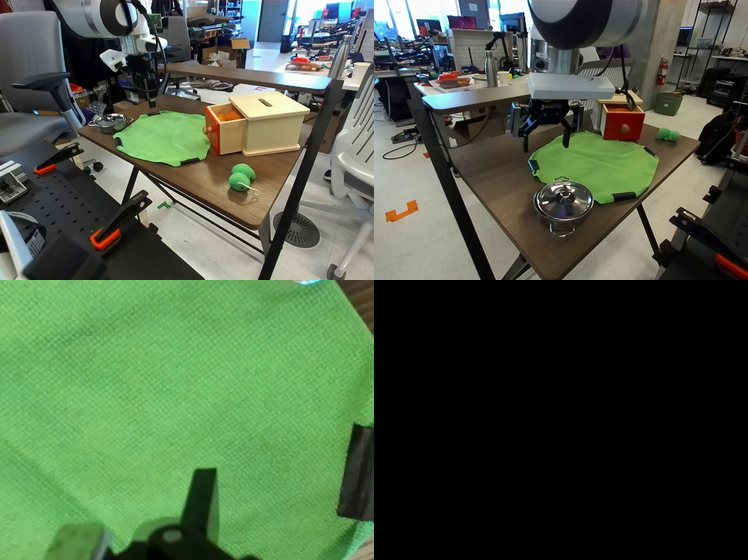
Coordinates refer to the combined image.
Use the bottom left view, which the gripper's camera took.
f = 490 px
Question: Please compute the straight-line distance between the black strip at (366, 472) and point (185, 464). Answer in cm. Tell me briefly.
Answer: The distance separating the black strip at (366, 472) and point (185, 464) is roughly 8.4 cm.

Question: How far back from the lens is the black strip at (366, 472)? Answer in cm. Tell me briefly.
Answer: The distance between the lens and the black strip at (366, 472) is 22.0 cm.

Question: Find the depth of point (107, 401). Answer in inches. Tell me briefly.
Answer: Looking through the camera, point (107, 401) is about 8.8 in away.

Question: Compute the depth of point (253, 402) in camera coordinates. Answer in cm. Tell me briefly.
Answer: In camera coordinates, point (253, 402) has a depth of 21.8 cm.

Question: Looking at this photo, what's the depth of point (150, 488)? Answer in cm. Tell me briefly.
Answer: Point (150, 488) is at a depth of 23.7 cm.

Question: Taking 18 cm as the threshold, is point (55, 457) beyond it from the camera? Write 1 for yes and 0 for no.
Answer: 1

